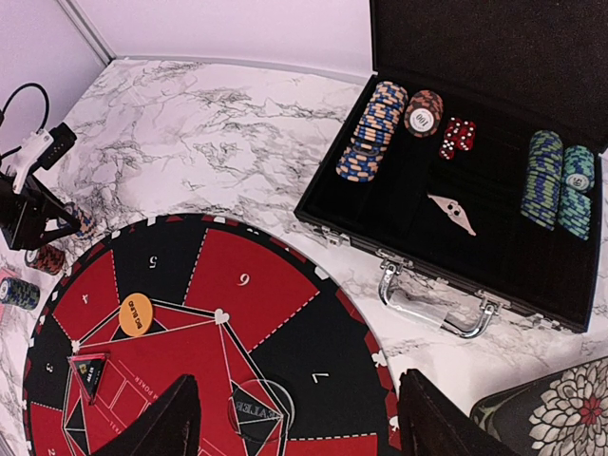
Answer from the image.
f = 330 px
From the hand's current position, the orange disc seen at <136, 315> is to the left.
Straight-line range from the fingertips to the black case seen at <518, 66>: 14 in.
The fingertips would draw even with the orange disc seen at <136, 315> after a forward move of 7 in.
